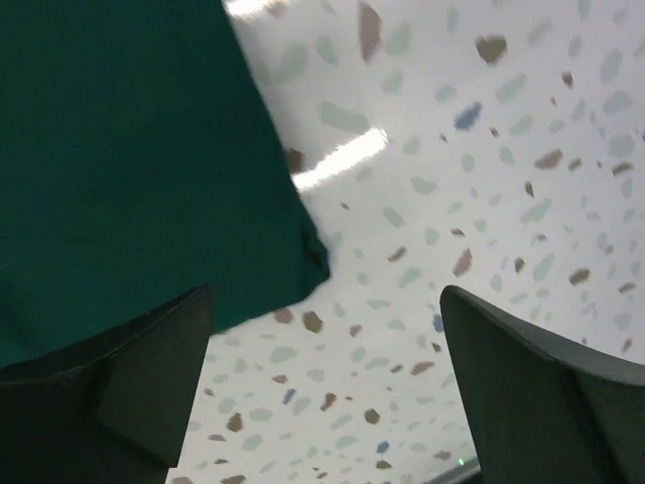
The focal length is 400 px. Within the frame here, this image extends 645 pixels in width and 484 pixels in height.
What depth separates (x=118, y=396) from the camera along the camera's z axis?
0.273 ft

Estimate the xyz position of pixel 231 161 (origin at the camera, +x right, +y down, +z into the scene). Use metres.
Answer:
(-0.053, -0.046, 0.213)

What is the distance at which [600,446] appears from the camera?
0.06m

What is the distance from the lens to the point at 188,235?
22.5cm

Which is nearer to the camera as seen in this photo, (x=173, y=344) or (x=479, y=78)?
(x=173, y=344)

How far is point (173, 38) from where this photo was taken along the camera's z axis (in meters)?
0.18

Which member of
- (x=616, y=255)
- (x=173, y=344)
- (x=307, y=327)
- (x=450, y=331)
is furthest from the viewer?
(x=616, y=255)

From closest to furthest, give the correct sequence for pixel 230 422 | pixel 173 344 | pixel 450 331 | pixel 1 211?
pixel 173 344, pixel 450 331, pixel 1 211, pixel 230 422

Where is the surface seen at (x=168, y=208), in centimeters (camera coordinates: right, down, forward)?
(-8.8, -2.2, 21.5)

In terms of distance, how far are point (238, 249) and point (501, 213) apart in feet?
0.59

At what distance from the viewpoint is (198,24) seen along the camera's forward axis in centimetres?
18.3

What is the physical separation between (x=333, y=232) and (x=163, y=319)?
155mm

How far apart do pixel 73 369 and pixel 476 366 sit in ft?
0.33

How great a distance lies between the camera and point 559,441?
0.243ft

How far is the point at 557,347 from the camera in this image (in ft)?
0.29

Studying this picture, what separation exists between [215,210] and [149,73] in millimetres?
74

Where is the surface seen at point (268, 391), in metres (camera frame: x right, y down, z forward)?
(-0.047, 0.108, 0.297)

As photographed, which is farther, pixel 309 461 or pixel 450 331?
pixel 309 461

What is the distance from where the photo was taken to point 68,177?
7.77 inches

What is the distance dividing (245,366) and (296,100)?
18.3 cm

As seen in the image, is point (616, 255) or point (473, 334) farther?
point (616, 255)

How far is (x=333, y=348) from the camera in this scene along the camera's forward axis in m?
0.29

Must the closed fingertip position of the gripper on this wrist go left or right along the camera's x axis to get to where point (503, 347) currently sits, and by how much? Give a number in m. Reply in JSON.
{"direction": "right", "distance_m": 0.044}

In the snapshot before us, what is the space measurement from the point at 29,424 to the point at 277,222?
18.0 centimetres

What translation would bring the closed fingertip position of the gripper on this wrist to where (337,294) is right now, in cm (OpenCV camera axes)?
(0.6, 1.4, 12.4)

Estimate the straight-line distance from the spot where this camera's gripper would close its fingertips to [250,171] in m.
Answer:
0.10

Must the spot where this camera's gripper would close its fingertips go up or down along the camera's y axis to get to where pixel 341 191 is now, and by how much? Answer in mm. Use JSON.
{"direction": "up", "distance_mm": 52}
